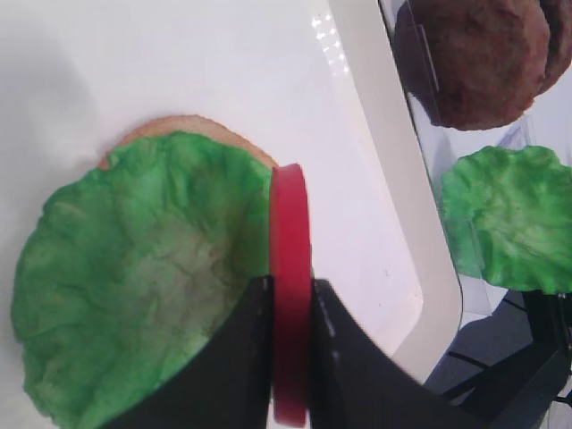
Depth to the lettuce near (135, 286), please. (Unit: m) About 0.152 m
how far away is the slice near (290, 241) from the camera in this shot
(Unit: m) About 0.099 m
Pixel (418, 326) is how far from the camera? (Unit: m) About 0.308 m
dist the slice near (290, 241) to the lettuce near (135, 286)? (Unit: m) About 0.078 m
